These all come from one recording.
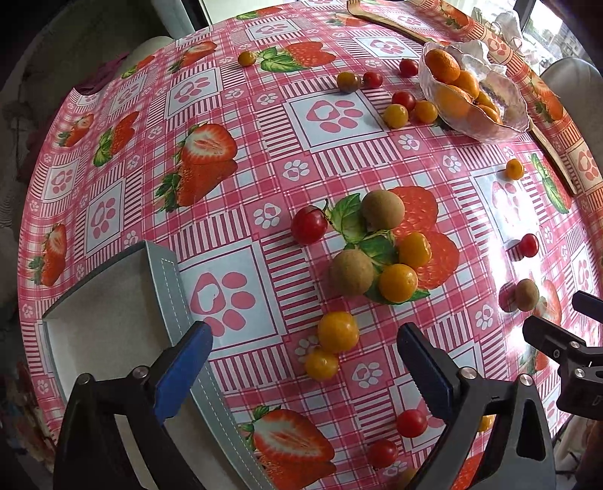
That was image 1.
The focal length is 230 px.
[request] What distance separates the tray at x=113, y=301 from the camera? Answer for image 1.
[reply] 15.2 centimeters
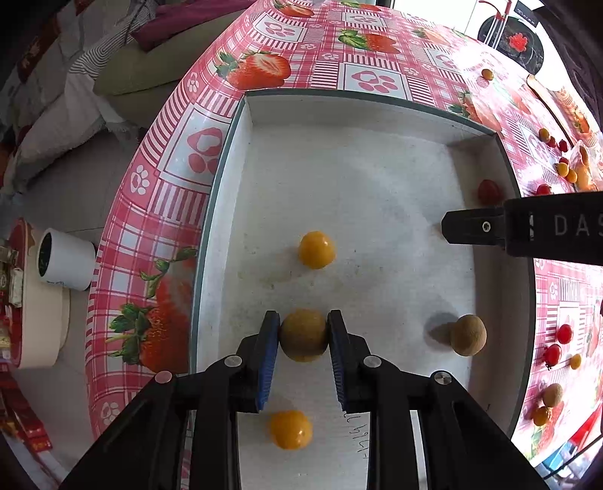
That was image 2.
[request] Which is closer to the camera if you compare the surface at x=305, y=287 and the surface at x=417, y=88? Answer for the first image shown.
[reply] the surface at x=305, y=287
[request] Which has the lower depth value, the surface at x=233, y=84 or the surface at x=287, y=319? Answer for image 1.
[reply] the surface at x=287, y=319
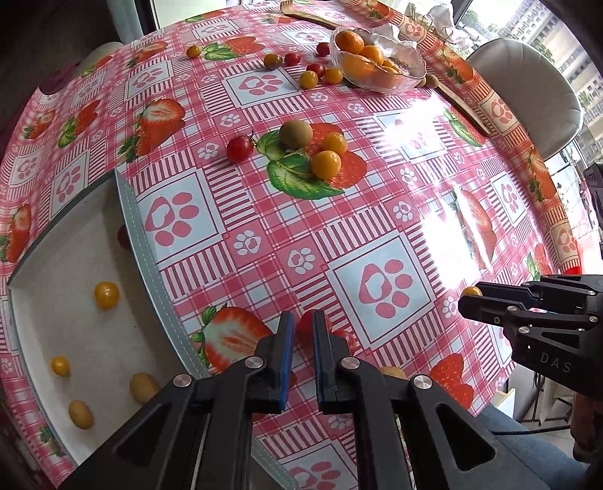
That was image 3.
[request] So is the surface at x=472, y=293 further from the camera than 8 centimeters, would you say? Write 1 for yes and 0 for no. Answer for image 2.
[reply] 1
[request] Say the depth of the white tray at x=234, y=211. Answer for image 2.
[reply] 14.8 centimeters
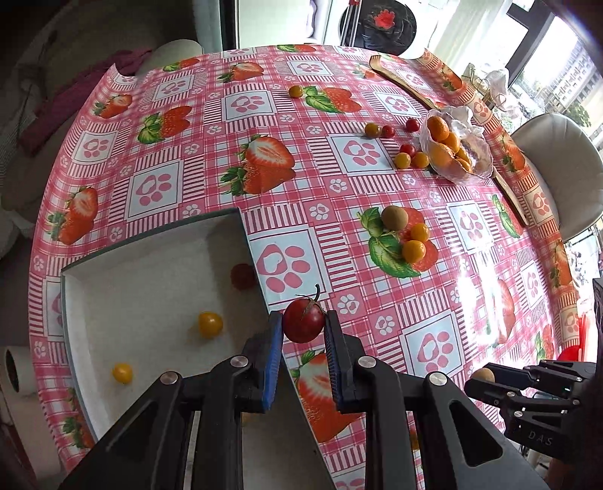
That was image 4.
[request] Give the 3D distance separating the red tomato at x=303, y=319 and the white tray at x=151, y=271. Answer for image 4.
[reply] 16.2 centimeters
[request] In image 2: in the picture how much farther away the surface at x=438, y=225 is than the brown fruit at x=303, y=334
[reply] 3.5 centimeters
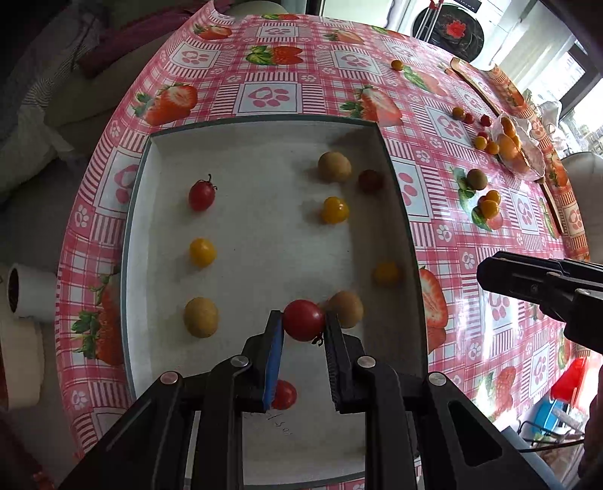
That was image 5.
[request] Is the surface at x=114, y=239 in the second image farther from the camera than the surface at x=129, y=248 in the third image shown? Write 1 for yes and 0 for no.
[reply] 0
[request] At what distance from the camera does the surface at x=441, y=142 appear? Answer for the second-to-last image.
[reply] 26.6 centimeters
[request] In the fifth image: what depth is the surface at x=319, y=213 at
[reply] 18.5 centimeters
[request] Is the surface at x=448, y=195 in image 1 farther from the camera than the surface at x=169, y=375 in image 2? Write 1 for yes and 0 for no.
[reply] 1
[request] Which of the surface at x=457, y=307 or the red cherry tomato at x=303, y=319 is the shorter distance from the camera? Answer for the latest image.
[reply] the red cherry tomato at x=303, y=319
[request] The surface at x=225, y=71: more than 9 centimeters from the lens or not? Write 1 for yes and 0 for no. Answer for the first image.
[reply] 1
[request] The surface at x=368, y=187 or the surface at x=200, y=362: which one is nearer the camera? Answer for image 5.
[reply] the surface at x=200, y=362
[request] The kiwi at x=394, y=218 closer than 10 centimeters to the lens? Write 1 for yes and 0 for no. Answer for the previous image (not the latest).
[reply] 0
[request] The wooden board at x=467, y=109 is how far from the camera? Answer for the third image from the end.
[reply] 23.9 centimeters
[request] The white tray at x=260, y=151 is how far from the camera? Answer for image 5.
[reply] 19.5 centimeters
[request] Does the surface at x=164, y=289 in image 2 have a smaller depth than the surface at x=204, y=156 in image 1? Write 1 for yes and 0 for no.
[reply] 1
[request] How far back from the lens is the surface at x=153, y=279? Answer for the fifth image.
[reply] 15.9 centimeters
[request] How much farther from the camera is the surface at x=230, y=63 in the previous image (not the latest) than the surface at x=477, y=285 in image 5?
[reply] 12.3 centimeters
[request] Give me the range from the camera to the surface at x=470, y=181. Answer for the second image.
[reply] 14.9 centimeters
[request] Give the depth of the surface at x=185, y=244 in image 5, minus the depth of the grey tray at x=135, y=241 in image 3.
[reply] 4.5 centimeters
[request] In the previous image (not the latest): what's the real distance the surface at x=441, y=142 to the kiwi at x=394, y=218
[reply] 17.8 centimeters
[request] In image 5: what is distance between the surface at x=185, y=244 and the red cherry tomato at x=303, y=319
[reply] 11.7 centimeters
